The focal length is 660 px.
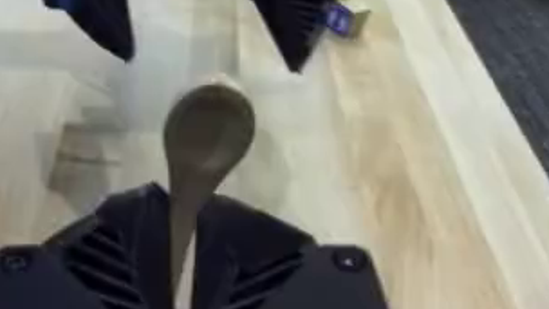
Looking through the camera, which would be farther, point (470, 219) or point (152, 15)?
point (152, 15)

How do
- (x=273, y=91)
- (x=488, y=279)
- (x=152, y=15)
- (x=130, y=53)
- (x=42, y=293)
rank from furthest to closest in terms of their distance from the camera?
(x=152, y=15)
(x=273, y=91)
(x=488, y=279)
(x=130, y=53)
(x=42, y=293)

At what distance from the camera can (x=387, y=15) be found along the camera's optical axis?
77.9cm

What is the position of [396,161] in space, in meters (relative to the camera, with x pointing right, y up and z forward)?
(0.097, -0.006, 0.561)

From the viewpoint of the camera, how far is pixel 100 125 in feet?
1.597

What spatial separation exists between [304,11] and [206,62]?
21.3 centimetres

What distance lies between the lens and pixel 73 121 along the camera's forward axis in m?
0.479

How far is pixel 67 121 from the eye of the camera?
47.8cm

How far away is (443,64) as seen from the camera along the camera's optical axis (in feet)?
2.372

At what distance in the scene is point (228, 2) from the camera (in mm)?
697

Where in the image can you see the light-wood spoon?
[201, 165]

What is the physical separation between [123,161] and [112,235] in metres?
0.320

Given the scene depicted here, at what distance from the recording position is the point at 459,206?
540 mm

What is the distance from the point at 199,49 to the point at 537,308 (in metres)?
0.344

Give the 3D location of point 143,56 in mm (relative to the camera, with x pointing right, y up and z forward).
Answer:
(-116, 86, 573)

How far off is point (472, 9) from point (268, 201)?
2985mm

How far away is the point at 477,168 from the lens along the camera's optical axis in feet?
1.931

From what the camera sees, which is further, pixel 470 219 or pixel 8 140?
pixel 470 219
